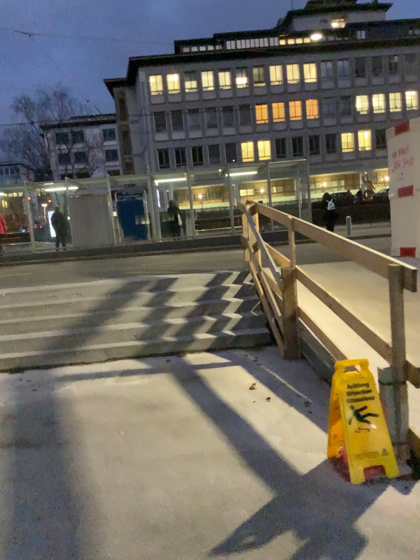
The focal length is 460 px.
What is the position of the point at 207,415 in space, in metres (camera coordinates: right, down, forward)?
(-0.01, 1.11, 3.64)

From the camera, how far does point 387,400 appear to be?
8.73 feet

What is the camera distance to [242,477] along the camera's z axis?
2.65 meters

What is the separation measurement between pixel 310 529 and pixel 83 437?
190cm

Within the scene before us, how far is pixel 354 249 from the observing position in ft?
10.4

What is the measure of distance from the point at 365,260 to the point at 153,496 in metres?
1.88

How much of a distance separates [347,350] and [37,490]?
267 centimetres

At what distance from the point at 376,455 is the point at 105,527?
57.6 inches

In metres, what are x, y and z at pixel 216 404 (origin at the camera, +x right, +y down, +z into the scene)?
(0.06, 1.09, 3.87)

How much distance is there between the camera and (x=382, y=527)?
2.11 meters

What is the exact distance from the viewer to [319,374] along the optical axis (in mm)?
4301

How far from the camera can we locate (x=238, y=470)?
2730 mm

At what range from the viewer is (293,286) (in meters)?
4.86

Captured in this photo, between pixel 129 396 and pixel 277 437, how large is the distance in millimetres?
1650

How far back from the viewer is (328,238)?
3.52 meters

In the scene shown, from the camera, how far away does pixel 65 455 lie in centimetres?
314

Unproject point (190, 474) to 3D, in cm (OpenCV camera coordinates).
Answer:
(-11, 118, 273)
